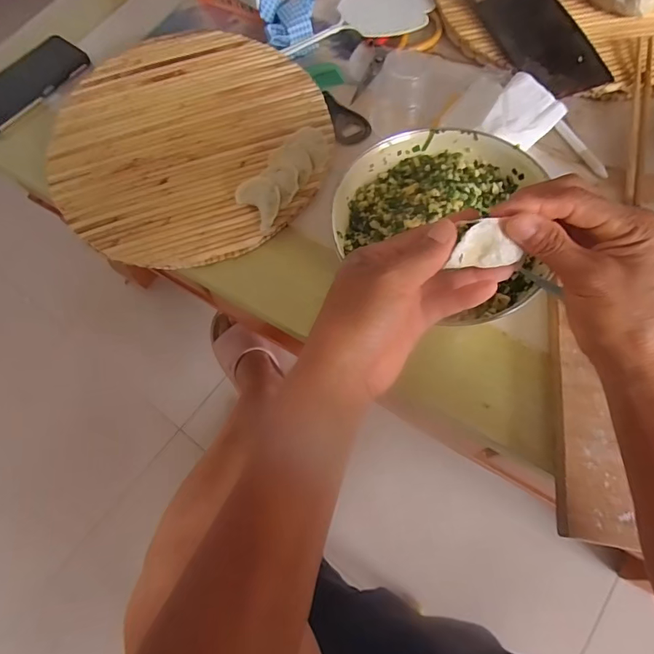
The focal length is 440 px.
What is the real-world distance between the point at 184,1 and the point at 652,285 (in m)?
0.746

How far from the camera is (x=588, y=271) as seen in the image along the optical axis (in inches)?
9.42

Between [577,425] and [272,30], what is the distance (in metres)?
0.604

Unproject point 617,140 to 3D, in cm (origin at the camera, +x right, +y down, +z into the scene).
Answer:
(33.5, -21.4, 50.2)

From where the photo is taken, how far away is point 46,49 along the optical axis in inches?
24.45

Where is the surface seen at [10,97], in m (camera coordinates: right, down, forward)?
(-0.443, -0.321, 0.610)

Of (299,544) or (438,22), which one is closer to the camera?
(299,544)

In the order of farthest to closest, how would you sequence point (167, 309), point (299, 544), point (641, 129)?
point (167, 309) → point (641, 129) → point (299, 544)

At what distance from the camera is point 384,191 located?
0.425m

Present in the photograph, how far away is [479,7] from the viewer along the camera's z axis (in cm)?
56.7

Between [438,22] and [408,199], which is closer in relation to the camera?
[408,199]

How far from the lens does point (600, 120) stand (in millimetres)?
518

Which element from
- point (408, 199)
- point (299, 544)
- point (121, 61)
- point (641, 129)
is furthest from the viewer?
point (121, 61)

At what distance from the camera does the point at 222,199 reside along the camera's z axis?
48.7 cm

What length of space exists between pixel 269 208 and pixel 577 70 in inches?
16.32

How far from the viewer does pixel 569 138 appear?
512 millimetres

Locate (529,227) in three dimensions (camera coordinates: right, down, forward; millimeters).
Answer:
(114, -56, 247)

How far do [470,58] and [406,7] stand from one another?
12.6 cm

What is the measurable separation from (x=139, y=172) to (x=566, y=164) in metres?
0.491

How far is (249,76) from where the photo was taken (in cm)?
54.9

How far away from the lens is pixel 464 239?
9.86 inches

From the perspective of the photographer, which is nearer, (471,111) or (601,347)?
(601,347)

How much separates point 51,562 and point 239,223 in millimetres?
1207
